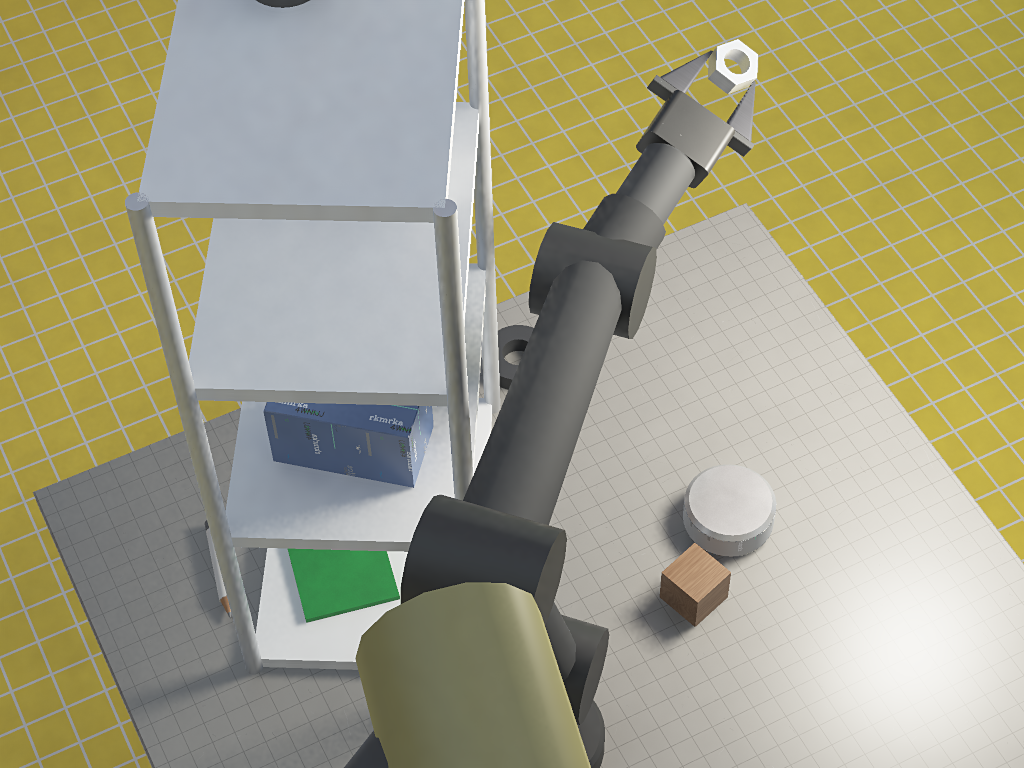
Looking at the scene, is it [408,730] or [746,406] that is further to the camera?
[746,406]

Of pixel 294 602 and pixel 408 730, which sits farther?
pixel 294 602

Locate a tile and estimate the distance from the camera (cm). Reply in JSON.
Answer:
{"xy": [341, 581], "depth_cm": 183.7}

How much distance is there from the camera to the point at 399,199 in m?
1.30

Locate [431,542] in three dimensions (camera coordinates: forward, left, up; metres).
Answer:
(1.282, 0.051, -0.101)

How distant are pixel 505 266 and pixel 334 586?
50.85 inches

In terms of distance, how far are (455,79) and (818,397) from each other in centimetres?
73.2

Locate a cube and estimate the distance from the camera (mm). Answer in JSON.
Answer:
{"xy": [695, 584], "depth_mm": 1802}

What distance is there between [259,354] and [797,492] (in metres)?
0.64

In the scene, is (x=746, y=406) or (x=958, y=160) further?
(x=958, y=160)

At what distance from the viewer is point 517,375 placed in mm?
1501

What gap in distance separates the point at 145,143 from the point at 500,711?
2.37m

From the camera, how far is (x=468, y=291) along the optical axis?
178.1 cm

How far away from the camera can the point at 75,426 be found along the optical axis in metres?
2.90

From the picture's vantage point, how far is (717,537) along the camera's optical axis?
184.5 centimetres

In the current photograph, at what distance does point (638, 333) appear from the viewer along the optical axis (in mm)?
2027

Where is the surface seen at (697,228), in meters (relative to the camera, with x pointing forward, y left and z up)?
(2.108, -0.194, 0.163)

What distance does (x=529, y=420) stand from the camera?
1.42m

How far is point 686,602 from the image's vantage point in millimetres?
1809
